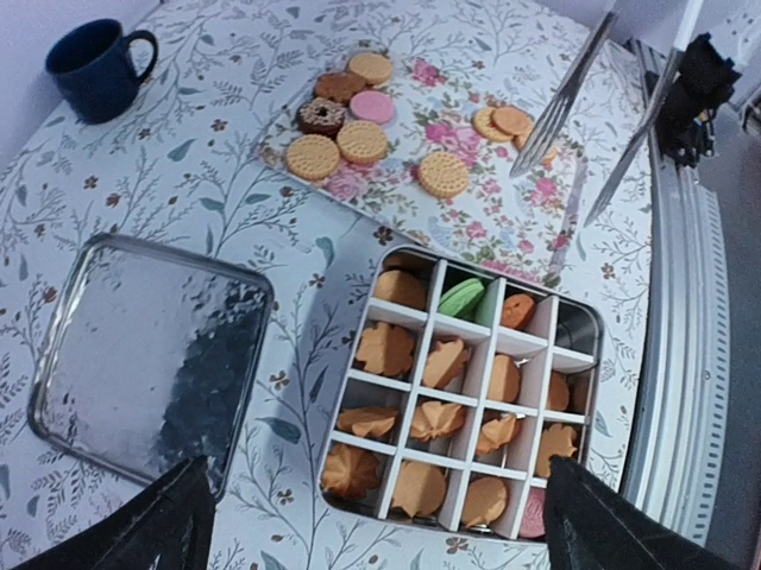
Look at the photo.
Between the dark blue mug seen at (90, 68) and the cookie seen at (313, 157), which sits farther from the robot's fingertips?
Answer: the dark blue mug
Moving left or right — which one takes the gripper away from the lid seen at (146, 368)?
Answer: right
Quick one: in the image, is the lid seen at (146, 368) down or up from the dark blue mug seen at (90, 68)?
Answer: down
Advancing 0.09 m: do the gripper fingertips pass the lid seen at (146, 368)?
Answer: no
